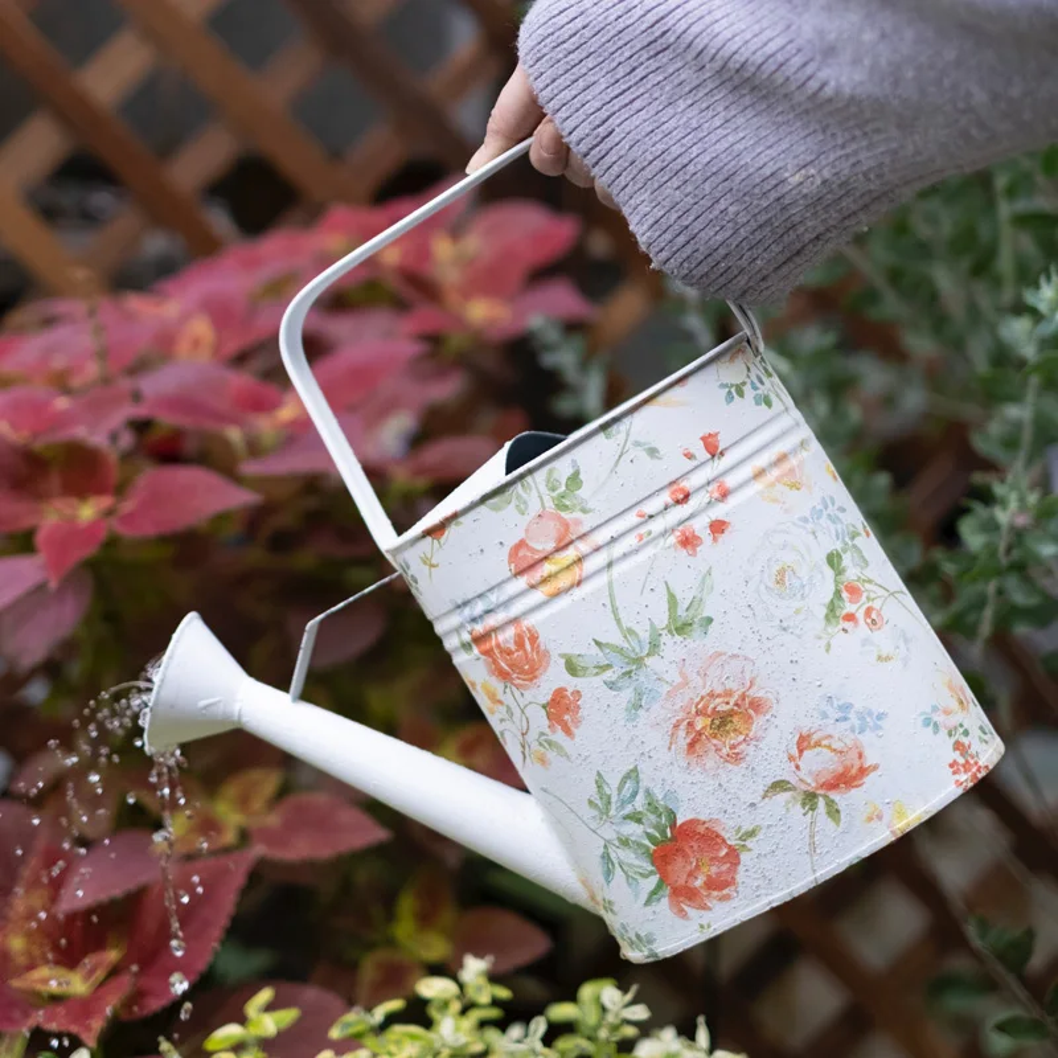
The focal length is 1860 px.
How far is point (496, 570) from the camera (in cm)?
74.7
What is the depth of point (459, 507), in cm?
73.9
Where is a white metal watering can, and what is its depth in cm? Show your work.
Pixel: (643, 653)
Opposite edges: (193, 614), (1000, 746)
Apparent size = √((1000 - 193)² + (746 - 614)²) = 818 px
True size ≈ 32.9 cm
Depth = focal length · true size / apparent size = 1860 · 32.9 / 818 = 74.8 cm
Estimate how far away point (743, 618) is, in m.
0.739
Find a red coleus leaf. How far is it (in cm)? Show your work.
Pixel: (192, 929)
Opposite edges: (122, 1017), (234, 852)
Apparent size = √((234 - 122)² + (1017 - 852)²) = 199 px
True size ≈ 9.1 cm
Depth = focal length · true size / apparent size = 1860 · 9.1 / 199 = 85.1 cm
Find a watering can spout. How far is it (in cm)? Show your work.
Pixel: (352, 757)
Opposite edges: (162, 669), (586, 895)
Apparent size = √((586 - 162)² + (895 - 669)²) = 480 px
True size ≈ 21.1 cm
Depth = focal length · true size / apparent size = 1860 · 21.1 / 480 = 81.8 cm
